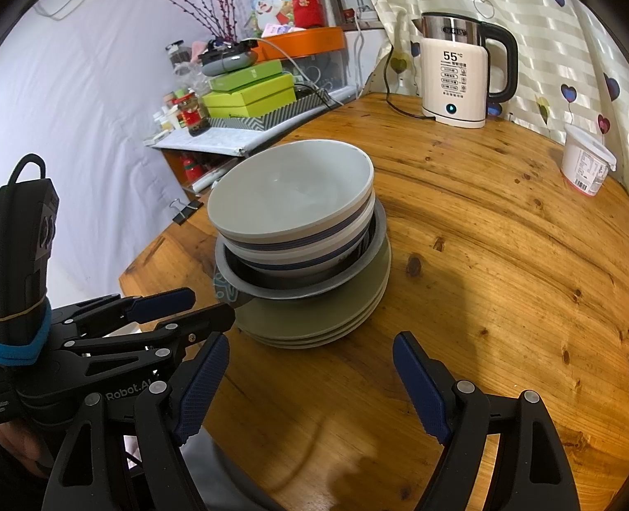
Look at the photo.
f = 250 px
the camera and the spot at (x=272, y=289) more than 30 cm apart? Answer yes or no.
No.

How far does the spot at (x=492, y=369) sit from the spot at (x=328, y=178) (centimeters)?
19.0

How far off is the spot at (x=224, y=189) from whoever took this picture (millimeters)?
172

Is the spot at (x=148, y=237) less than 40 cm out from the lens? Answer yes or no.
No.

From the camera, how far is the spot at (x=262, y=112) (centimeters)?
52.0

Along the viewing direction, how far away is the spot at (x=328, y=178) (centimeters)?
17.8

